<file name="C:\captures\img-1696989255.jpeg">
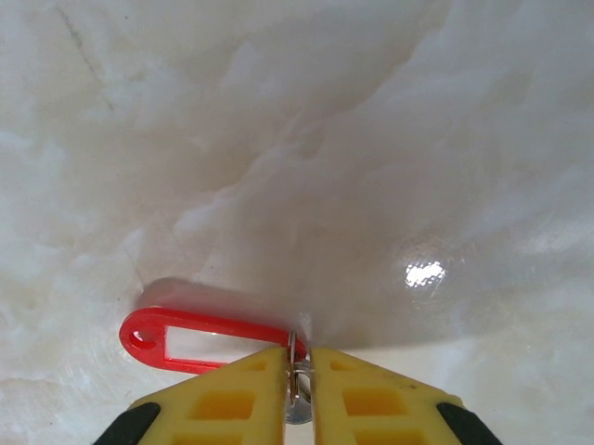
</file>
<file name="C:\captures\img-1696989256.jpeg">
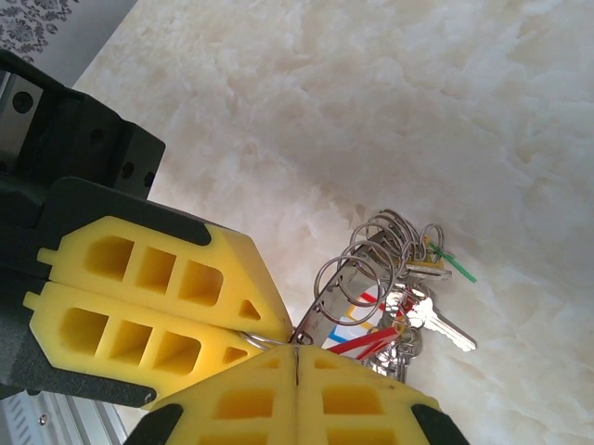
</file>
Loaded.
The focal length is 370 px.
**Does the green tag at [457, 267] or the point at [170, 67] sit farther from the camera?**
The point at [170, 67].

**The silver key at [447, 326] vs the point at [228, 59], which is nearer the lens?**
The silver key at [447, 326].

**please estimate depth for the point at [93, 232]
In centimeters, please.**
9.1 cm.

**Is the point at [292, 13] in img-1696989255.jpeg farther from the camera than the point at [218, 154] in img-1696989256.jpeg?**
No.

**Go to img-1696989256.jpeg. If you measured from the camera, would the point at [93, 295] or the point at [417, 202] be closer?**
The point at [93, 295].

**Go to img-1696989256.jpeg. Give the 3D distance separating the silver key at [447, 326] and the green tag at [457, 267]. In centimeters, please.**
3.9 cm.

